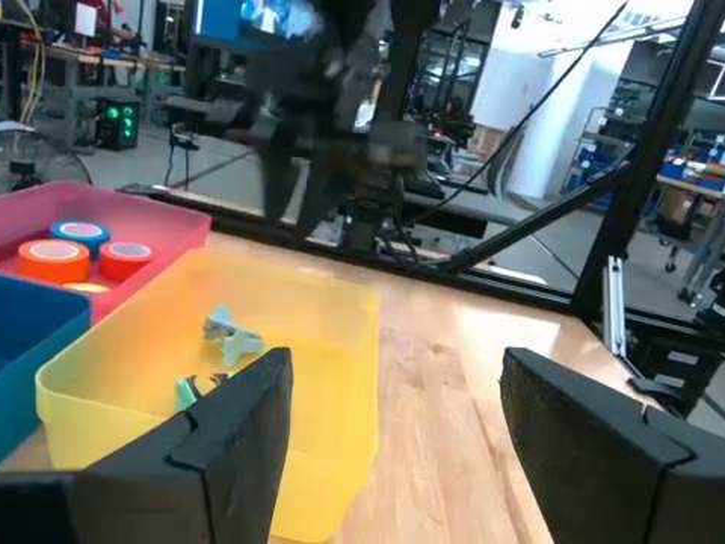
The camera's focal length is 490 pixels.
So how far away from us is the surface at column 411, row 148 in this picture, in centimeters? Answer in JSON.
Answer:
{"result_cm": 34.6}
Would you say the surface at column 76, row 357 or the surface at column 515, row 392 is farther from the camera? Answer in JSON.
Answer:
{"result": "surface at column 76, row 357"}
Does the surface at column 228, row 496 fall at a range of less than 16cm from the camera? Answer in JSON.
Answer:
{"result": true}
